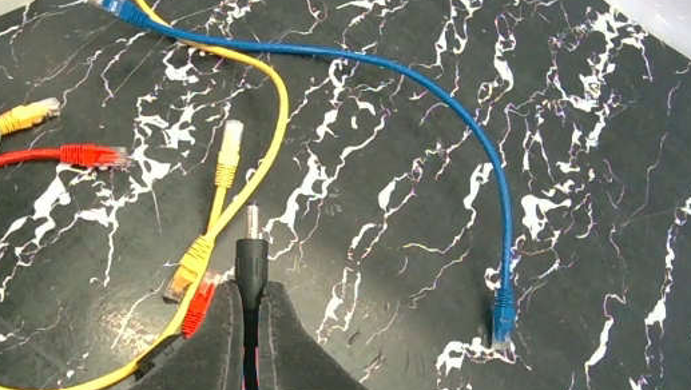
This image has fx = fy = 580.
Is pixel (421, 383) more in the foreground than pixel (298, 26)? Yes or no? Yes.
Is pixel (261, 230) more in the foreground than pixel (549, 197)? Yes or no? Yes.
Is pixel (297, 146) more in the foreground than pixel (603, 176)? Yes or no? Yes.
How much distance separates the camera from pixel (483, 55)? It's 55.2 cm away.
